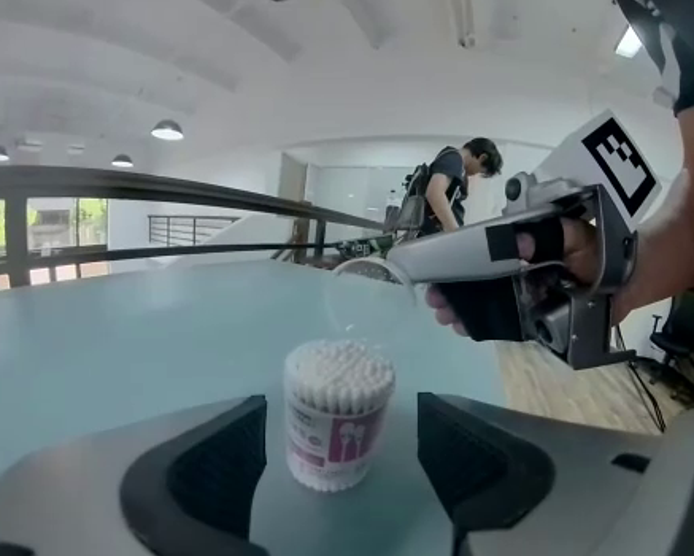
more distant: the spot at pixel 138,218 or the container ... spot at pixel 138,218
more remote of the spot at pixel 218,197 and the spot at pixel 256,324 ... spot at pixel 218,197
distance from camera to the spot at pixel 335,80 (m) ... 2.87
